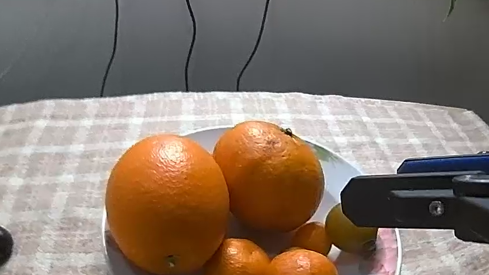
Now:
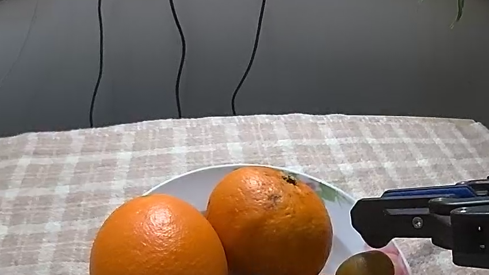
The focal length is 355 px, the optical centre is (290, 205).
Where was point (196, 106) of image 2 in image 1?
[203, 84]
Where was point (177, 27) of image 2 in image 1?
[189, 11]
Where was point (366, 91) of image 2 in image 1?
[364, 79]
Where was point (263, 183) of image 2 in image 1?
[263, 131]
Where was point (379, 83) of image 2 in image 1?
[377, 72]
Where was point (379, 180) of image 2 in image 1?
[371, 152]
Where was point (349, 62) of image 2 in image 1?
[349, 51]
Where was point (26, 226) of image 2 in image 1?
[41, 178]
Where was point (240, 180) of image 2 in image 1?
[244, 129]
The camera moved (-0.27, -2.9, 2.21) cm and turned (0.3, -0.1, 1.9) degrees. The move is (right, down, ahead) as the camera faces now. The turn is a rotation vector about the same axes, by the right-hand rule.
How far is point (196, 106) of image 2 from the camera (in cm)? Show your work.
Same point in image 1: (203, 84)
Lens distortion: too large to triangulate
Depth by eye ≈ 46.3 cm
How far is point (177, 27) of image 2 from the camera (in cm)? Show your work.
Same point in image 1: (189, 11)
Lens distortion: too large to triangulate
Depth by eye ≈ 37.4 cm
